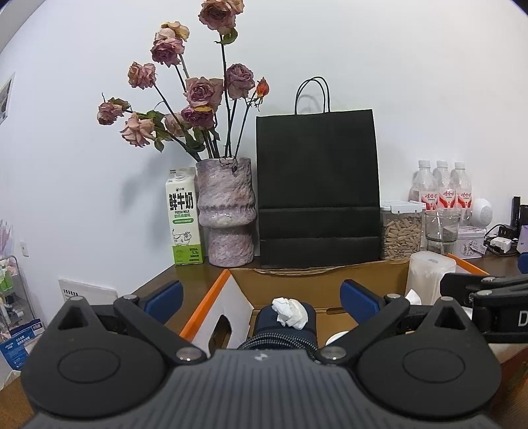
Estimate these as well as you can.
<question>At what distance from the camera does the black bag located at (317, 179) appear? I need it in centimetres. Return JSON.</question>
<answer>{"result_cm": 49.7}</answer>
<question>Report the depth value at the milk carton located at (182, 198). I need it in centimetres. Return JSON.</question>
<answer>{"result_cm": 56.9}</answer>
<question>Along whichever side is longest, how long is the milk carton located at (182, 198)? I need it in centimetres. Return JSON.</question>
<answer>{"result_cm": 23.4}</answer>
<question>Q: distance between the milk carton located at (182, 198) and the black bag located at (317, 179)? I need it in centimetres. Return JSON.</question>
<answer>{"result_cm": 31.7}</answer>
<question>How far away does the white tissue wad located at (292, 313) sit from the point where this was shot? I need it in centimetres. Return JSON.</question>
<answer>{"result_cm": 24.1}</answer>
